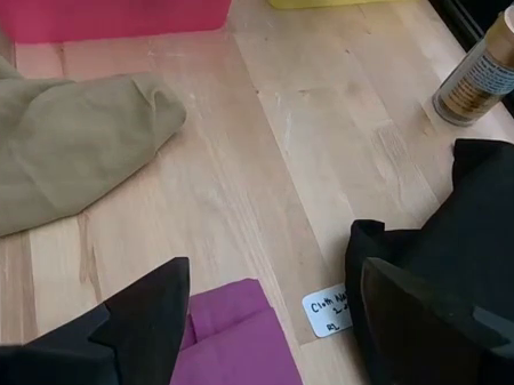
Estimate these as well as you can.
How far does the hand have to reach forward to get level with the purple cloth at (233, 354)? Roughly 0.103 m ahead of the tips.
vertical distance from gripper axis to the purple cloth at (233, 354) (gripper frame)? Target offset 0.124 m down.
What left-right shift would put the TCP in line with the purple cloth at (233, 354)? Looks like 0.016 m to the left.
